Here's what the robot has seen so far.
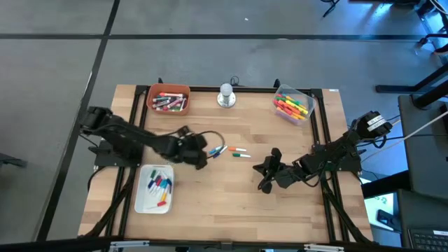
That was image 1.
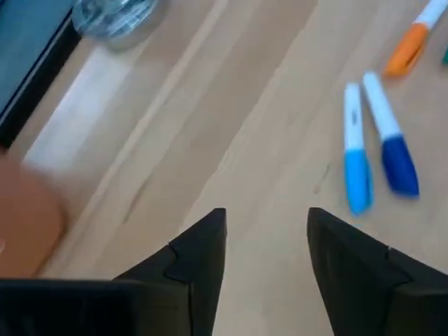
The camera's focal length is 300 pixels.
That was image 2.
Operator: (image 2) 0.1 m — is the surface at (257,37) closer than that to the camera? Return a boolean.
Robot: false
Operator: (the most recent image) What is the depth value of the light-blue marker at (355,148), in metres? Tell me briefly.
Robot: The distance between the lens and the light-blue marker at (355,148) is 0.190 m.
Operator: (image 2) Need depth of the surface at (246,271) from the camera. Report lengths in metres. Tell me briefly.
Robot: The depth of the surface at (246,271) is 0.201 m.
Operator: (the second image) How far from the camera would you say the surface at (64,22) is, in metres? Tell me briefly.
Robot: The surface at (64,22) sits 0.349 m from the camera.
